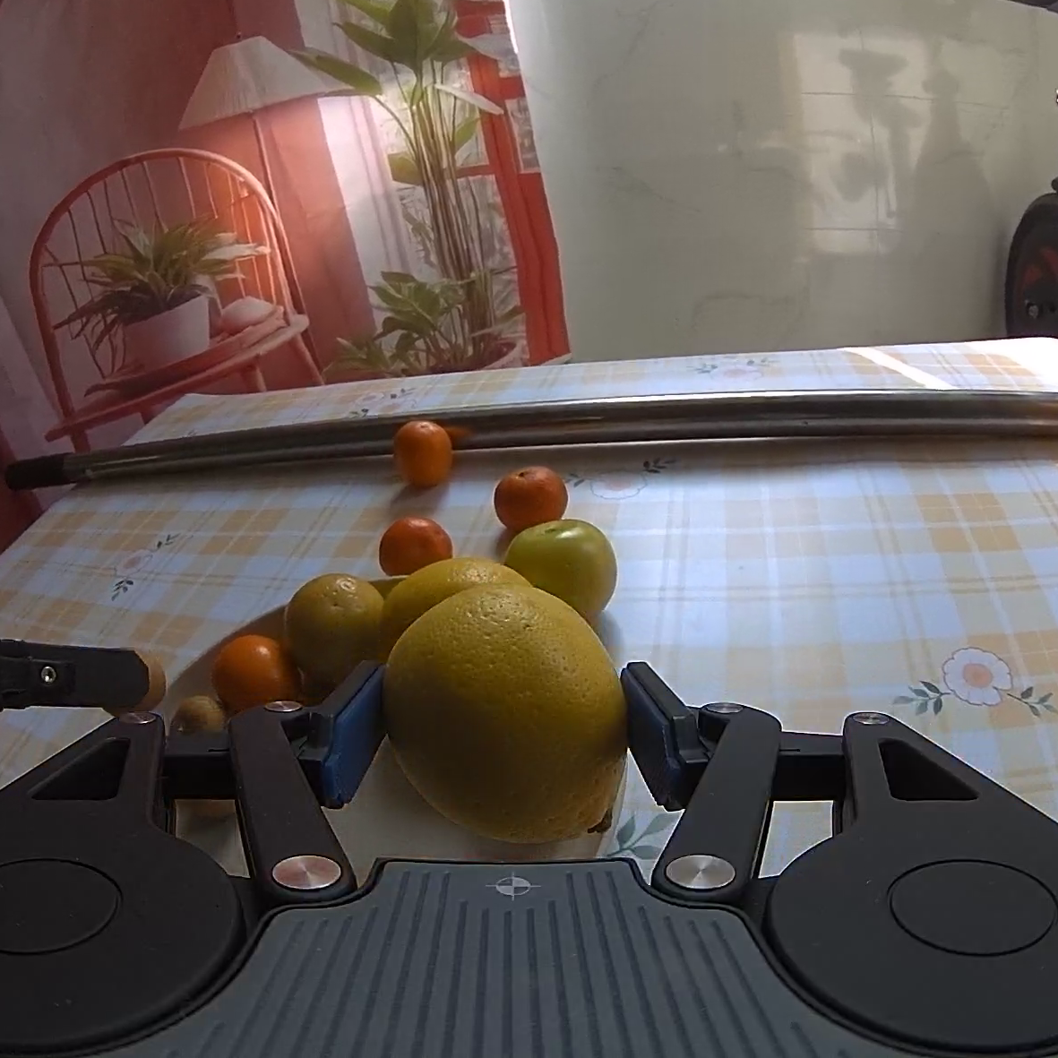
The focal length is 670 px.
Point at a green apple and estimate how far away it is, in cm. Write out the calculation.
Location: (568, 558)
Endpoints: (523, 530), (615, 588)
Apparent size = √((615 − 523)² + (588 − 530)²) = 109 px
True size ≈ 4.5 cm
Distance = focal length × true size ÷ apparent size = 670 × 4.5 ÷ 109 = 27.7 cm
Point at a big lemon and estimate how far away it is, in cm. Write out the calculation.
Location: (503, 704)
Endpoints: (385, 713), (624, 713)
Apparent size = 624 − 385 = 239 px
True size ≈ 4.4 cm
Distance = focal length × true size ÷ apparent size = 670 × 4.4 ÷ 239 = 12.3 cm
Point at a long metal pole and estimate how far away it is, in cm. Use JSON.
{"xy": [737, 413], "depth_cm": 37.2}
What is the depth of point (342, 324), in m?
1.070
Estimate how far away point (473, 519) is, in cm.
37.4
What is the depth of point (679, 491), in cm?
35.6
